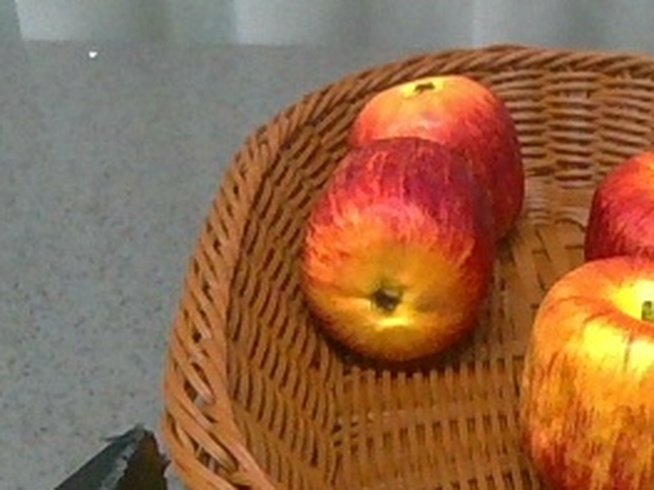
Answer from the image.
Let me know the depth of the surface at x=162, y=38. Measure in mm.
728 millimeters.

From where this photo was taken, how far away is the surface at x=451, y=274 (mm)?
314 millimeters.

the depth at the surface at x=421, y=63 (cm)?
44.2 centimeters.

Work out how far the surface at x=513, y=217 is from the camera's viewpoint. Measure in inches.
15.3 inches.

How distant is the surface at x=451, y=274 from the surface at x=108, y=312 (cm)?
15.4 centimeters.

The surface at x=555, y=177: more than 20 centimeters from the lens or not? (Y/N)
Y.

